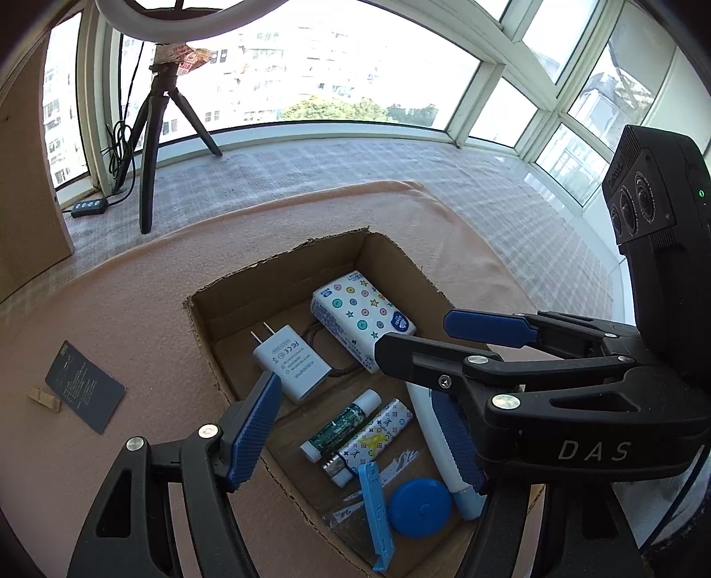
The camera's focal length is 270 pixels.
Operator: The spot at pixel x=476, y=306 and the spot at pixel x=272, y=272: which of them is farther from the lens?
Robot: the spot at pixel x=476, y=306
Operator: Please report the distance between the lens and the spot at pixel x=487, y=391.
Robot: 70 mm
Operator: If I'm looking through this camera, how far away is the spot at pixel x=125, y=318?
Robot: 182 mm
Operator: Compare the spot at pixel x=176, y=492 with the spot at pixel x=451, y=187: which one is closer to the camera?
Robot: the spot at pixel x=176, y=492
